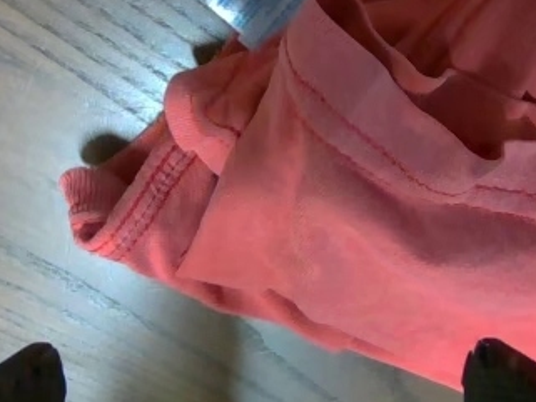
**Question:** Compute the x-y correction (tool frame, no approach) needed to point the gripper at the red cloth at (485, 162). In centimeters, please.
**Answer:** 5 right, then 3 up

